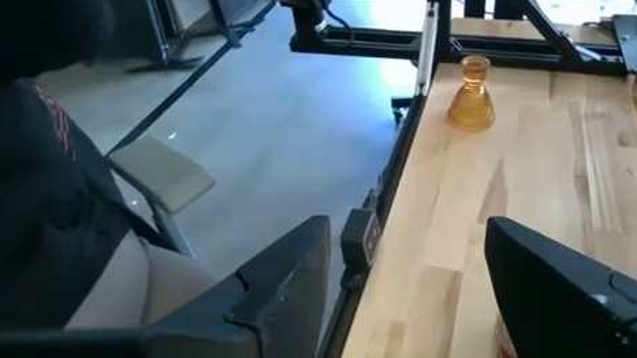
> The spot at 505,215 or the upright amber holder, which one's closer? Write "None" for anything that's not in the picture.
the spot at 505,215
